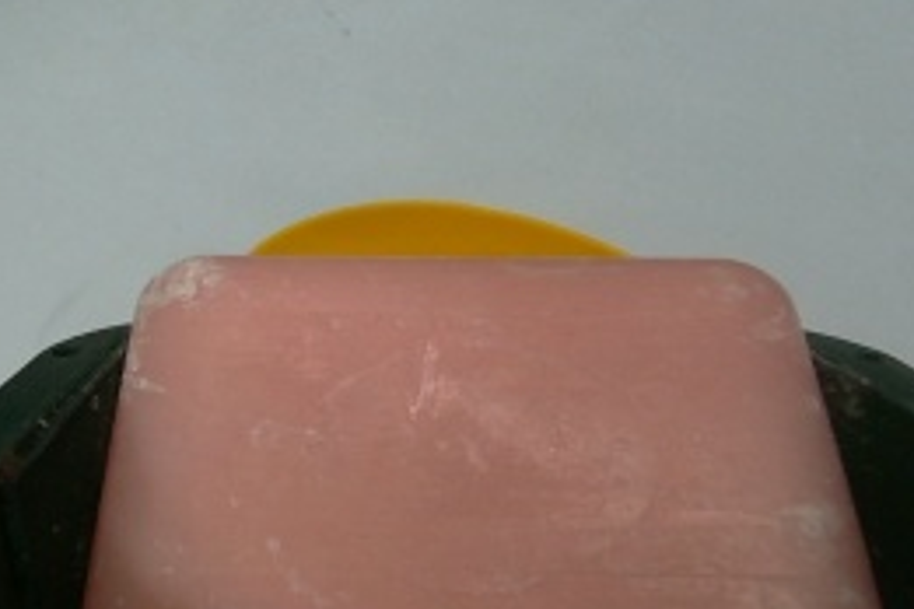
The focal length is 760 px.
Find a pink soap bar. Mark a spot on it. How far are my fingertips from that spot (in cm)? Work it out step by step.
Where the fingertips would meet: at (451, 383), depth ~ 11.2 cm
Pink soap bar: at (481, 537), depth ~ 7.1 cm
Ahead = object depth - fingertip depth = 7.1 - 11.2 = -4.1 cm
Right of the fingertips ~ 0.0 cm
Down from the fingertips ~ 1.2 cm
Distance = sqrt(ahead**2 + right**2 + down**2) = sqrt((-4.1)**2 + 0.0**2 + 1.2**2) = 4.3 cm
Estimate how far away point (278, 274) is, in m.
0.086
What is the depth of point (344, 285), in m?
0.085
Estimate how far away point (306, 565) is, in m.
0.070
